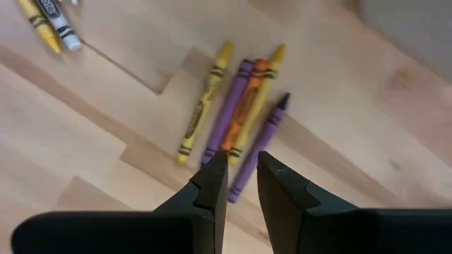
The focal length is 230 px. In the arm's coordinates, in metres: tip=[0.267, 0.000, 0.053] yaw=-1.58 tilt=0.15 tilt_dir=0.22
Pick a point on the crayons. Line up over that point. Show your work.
Crayons: pixel (236, 112)
Where the gripper would land: (242, 134)
Gap right in the picture ≈ -0.004 m
Gap up in the picture ≈ 0.016 m
Picture right, in the arm's axes = (cos(yaw), sin(yaw)) = (cos(-1.58), sin(-1.58)) = (-0.009, -1.000)
Picture up, in the arm's axes = (-sin(yaw), cos(yaw)) = (1.000, -0.009)
Move = gap right × picture right + gap up × picture up = -0.004 × (-0.009, -1.000) + 0.016 × (1.000, -0.009) = (0.016, 0.004) m
New position = tip + move = (0.267, 0.000) + (0.016, 0.004) = (0.283, 0.004) m
Length of the move = √(0.016² + 0.004²) = 0.016 m
Already lined up (within 0.02 m)? 0.016 < 0.02, so yes
